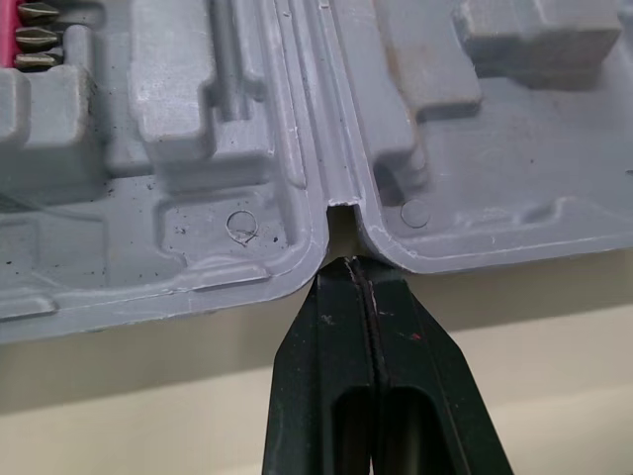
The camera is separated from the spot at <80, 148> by 3.7 in.
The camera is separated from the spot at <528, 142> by 4.6 in.
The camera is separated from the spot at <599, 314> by 4.2 in.
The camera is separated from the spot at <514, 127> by 4.7 in.
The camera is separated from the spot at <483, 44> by 4.4 in.
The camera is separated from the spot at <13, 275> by 3.7 in.
